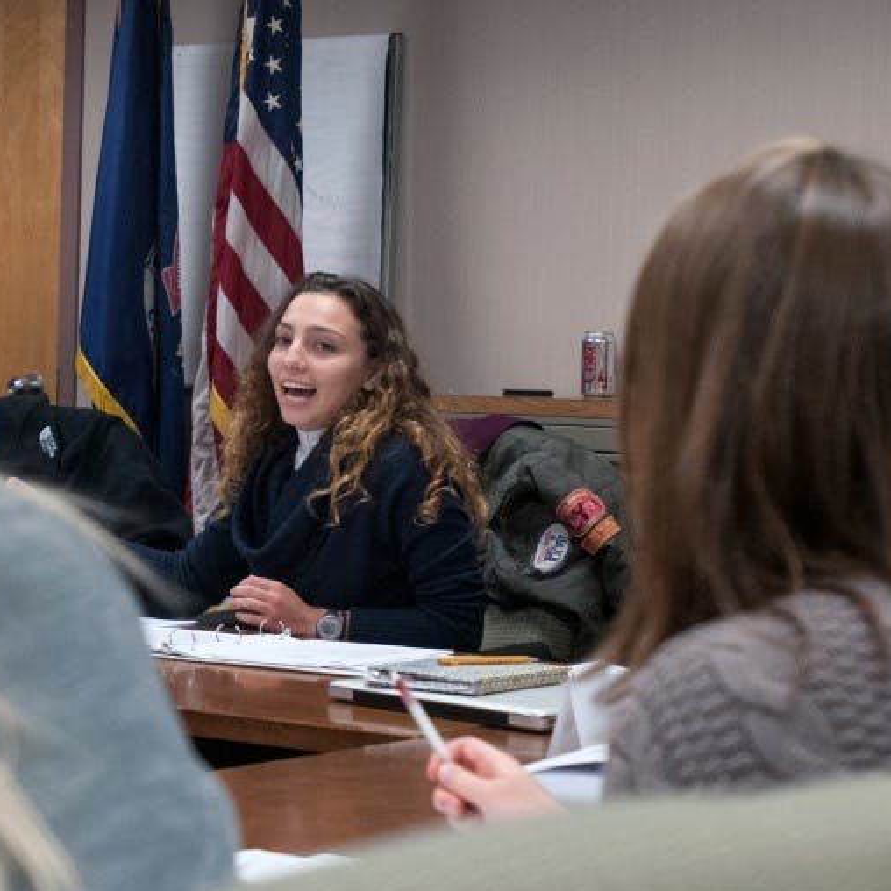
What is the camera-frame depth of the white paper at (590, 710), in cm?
197.0
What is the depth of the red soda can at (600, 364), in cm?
495.3
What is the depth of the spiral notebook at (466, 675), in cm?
249.4
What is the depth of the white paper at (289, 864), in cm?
150.6
